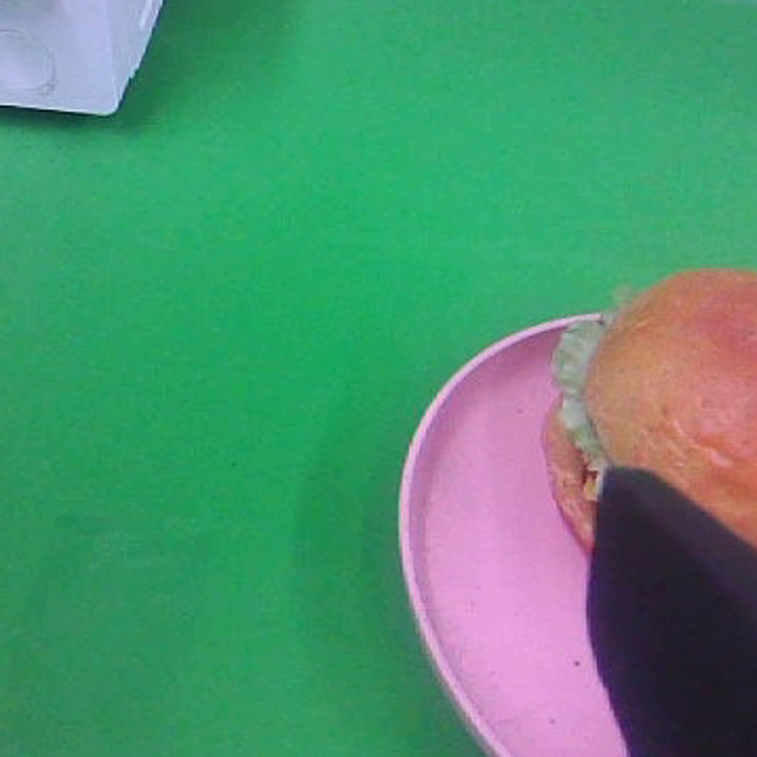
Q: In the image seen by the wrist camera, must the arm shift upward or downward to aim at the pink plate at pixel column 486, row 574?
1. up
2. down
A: 2. down
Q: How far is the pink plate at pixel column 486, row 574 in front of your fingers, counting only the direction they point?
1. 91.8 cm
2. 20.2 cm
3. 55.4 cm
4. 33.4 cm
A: 2. 20.2 cm
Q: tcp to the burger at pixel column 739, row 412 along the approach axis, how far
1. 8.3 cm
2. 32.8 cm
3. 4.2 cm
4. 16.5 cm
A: 4. 16.5 cm
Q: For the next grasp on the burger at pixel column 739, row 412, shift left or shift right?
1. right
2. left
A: 1. right
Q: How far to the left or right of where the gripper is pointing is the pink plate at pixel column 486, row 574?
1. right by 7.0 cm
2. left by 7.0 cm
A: 1. right by 7.0 cm
